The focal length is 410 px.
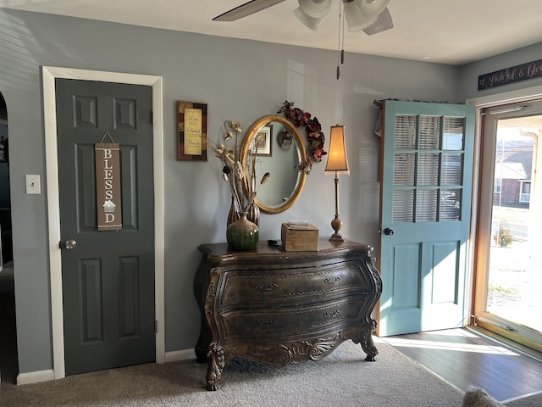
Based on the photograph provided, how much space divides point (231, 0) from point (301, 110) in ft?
3.56

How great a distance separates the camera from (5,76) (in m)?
2.46

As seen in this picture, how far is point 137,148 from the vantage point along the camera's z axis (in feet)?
9.05

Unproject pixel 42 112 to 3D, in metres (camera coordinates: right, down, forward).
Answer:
(-1.42, -0.57, 2.54)

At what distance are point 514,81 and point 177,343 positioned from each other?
3.29 metres

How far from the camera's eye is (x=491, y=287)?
372 centimetres

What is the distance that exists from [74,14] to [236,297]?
2.03m

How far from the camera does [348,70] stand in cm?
330

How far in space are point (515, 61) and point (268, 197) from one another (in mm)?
2215

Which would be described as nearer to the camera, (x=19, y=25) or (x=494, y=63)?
(x=19, y=25)

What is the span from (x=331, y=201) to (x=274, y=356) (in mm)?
1306

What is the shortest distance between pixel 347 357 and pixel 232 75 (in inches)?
88.5

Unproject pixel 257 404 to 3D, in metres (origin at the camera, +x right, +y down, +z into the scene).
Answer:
(-0.08, 1.19, 2.41)

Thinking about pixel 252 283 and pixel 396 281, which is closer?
pixel 252 283

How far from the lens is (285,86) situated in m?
3.11

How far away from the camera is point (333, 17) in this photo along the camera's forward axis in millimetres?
2537

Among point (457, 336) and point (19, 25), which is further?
point (457, 336)

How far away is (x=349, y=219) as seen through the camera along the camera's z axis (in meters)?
3.41

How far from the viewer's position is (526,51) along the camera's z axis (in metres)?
3.11

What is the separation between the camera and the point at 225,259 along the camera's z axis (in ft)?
8.29

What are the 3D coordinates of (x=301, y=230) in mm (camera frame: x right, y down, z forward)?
(204, 176, 2689)
